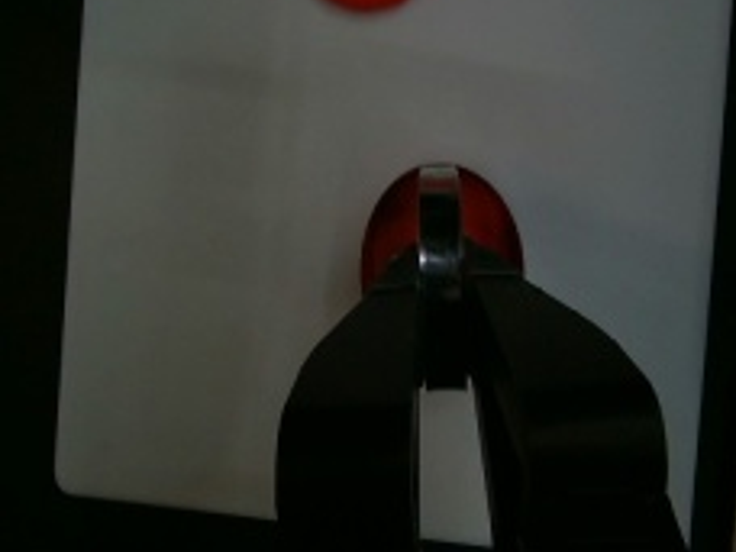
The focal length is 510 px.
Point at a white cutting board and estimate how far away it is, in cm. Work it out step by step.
Pixel: (243, 130)
Endpoints: (77, 128), (715, 168)
Apparent size = √((715 - 77)² + (168 - 128)²) = 639 px
Physical size ≈ 23.8 cm
Distance from the camera = focal length · physical size / apparent size = 510 · 23.8 / 639 = 19.0 cm
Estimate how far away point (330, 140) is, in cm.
18.7
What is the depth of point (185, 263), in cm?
18.8
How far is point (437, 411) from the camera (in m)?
0.192
